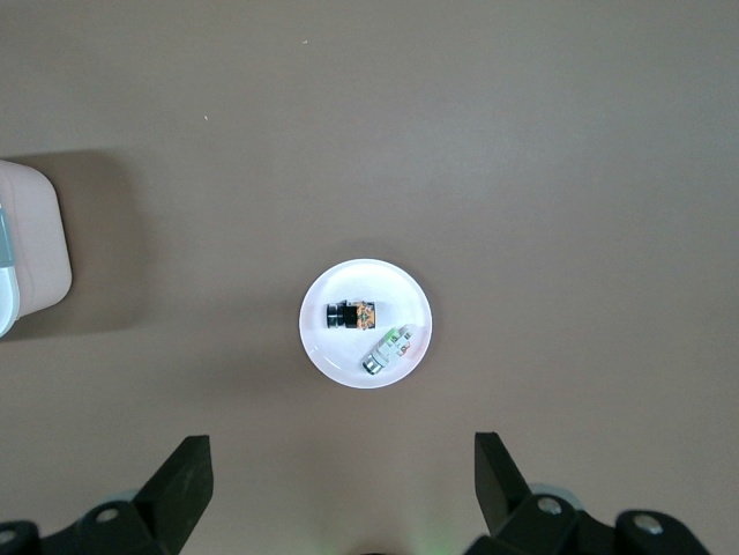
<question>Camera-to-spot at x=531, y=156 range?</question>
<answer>23.7 inches</answer>
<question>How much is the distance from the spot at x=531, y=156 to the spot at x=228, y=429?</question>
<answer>23.1 inches</answer>
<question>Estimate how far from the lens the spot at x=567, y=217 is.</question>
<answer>24.1 inches</answer>
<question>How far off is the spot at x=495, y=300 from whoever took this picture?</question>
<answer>24.8 inches</answer>
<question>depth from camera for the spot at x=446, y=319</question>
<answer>25.0 inches</answer>
